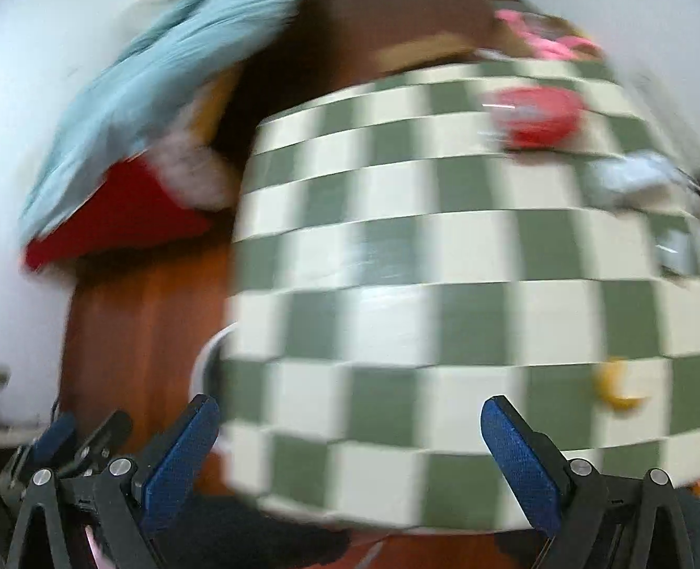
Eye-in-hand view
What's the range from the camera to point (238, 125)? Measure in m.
About 1.269 m from the camera.
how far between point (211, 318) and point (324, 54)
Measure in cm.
Around 129.3 cm, point to point.
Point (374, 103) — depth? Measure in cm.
It's about 39.5 cm away.
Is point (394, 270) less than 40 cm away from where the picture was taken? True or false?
true
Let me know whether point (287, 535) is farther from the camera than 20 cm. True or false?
true
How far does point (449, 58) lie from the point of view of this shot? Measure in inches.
The camera is 28.3 in from point (449, 58).
